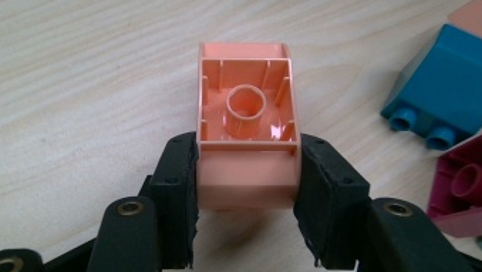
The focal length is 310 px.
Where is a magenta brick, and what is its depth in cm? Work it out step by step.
Pixel: (474, 207)
Opposite edges: (474, 138), (474, 235)
Size in the image = 235 - 138 = 97 px
Actual size ≈ 3.4 cm
Depth = focal length × actual size / size in the image = 310 × 3.4 / 97 = 10.9 cm
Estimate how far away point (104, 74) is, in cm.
14.7
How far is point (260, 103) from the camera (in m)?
0.102
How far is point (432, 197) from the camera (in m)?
0.122
